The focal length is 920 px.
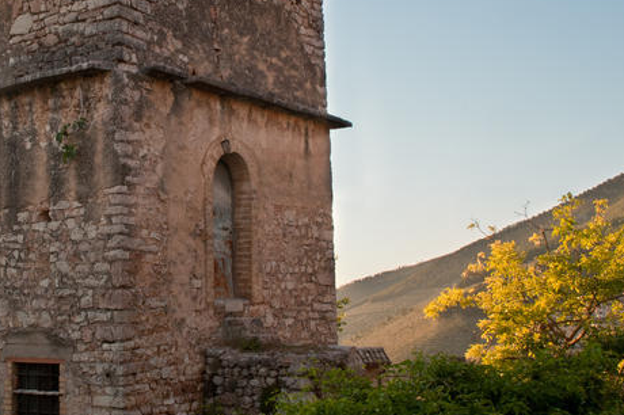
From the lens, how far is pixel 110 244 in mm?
9870

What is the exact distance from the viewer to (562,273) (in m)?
21.9

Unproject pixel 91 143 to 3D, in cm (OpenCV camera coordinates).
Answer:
(-245, -71, 1004)

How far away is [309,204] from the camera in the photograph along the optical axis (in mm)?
13078

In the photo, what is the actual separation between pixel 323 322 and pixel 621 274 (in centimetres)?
1015

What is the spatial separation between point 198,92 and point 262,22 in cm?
179

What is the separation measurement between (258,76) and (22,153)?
10.9 feet

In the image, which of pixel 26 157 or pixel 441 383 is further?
pixel 26 157

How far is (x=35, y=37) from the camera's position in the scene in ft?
34.7

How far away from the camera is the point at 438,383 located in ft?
24.8

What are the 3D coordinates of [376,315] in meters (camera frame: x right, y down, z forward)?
(3.03, 5.25, 47.06)

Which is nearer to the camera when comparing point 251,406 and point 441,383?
point 441,383

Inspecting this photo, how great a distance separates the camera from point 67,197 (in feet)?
33.4

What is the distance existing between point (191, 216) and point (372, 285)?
147 ft

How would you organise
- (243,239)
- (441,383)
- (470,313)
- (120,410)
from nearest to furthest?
1. (441,383)
2. (120,410)
3. (243,239)
4. (470,313)

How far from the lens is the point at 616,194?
151ft

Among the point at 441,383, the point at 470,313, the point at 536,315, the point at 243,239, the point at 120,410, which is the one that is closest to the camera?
the point at 441,383

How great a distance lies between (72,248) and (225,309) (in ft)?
7.34

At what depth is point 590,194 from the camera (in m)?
47.8

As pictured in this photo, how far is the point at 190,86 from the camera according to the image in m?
11.0

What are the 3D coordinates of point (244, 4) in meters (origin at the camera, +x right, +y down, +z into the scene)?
(-0.88, -2.68, 12.05)

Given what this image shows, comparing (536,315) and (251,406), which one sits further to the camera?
(536,315)

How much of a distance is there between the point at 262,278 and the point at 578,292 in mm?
11661
